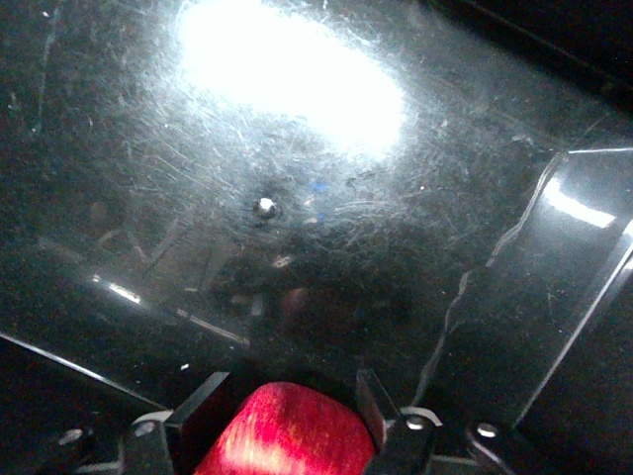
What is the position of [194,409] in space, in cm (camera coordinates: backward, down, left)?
(-12.2, 5.4, 4.0)

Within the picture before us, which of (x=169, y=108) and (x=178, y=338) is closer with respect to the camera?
(x=169, y=108)

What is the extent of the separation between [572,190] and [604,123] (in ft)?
0.092

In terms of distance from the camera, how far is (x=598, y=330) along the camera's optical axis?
0.540ft

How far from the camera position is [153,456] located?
0.095 m

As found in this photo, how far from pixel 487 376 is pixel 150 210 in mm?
169

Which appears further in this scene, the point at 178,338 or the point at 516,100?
the point at 178,338

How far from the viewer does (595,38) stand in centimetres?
13.4

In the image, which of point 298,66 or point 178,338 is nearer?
point 298,66

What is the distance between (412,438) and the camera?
10.6cm

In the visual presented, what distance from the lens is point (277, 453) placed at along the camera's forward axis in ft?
0.391

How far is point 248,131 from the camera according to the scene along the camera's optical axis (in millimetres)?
158

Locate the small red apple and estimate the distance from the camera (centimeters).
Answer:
(282, 430), 12.6 centimeters

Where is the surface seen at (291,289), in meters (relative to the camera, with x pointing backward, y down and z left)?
(-0.172, 0.021, 0.013)

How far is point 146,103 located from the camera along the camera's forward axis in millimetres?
157

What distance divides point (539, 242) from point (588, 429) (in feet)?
0.266

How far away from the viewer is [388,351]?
176mm

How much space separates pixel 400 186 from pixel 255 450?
11.1cm
